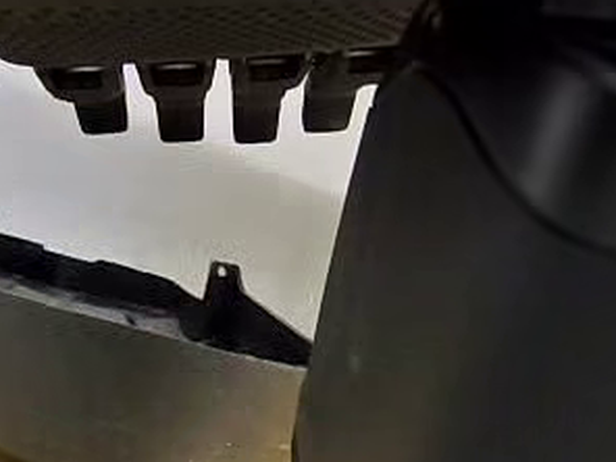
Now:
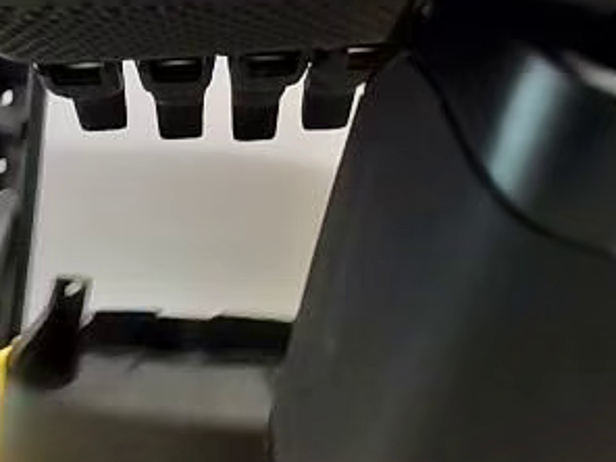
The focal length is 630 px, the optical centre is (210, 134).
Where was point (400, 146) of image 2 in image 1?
on the gripper
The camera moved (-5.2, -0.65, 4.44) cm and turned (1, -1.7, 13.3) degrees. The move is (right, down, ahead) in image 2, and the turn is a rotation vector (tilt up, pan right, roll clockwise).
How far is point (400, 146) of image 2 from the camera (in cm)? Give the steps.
Same point in image 1: it moves with the camera, so can't triangulate
Estimated depth ≈ 7.1 cm
